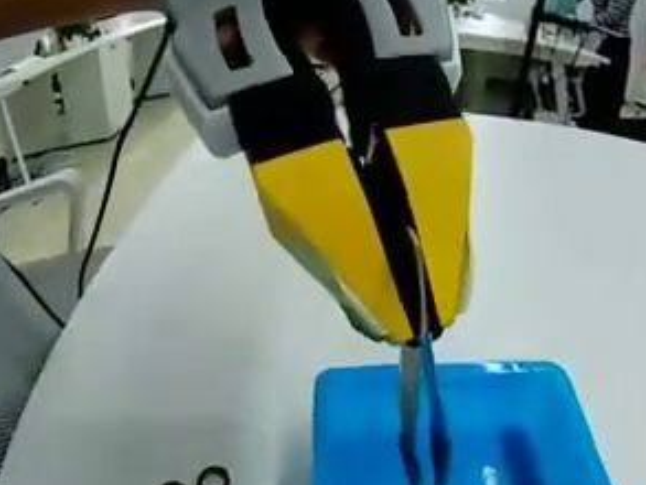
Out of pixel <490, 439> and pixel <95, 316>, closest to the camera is pixel <490, 439>.
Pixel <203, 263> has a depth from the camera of 38.2 cm.
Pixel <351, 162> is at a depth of 10.1 cm.
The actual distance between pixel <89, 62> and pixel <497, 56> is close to 272.8 cm.
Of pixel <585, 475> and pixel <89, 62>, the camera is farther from pixel <89, 62>.
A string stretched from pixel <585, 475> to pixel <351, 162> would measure 16.4 cm.
